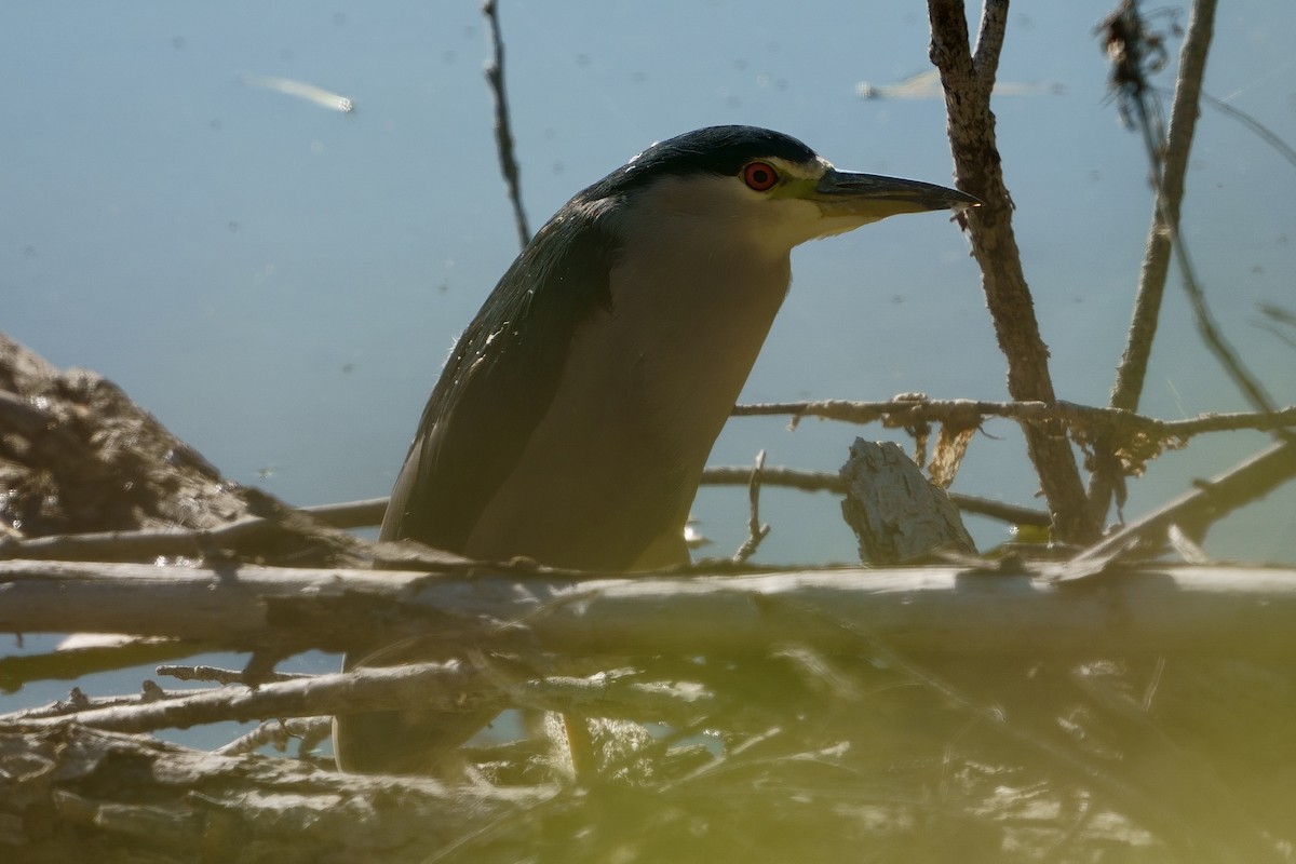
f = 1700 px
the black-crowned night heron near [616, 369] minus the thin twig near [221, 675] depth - 153 millimetres.
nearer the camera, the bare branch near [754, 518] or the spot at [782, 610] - The spot at [782, 610].
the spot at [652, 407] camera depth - 1038 millimetres.
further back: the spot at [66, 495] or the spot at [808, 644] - The spot at [66, 495].
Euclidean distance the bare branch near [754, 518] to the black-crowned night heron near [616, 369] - 176 millimetres.
